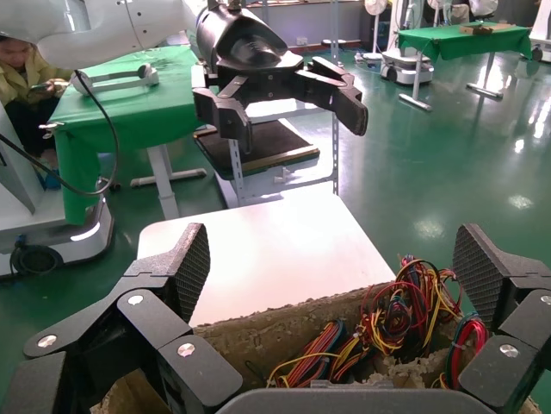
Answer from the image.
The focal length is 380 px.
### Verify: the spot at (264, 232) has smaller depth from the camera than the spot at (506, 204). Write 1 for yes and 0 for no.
1

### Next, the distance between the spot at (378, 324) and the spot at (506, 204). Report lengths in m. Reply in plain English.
Around 2.08 metres.

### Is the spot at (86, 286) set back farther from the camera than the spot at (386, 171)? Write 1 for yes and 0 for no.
0

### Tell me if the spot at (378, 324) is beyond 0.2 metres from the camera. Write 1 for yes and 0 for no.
1

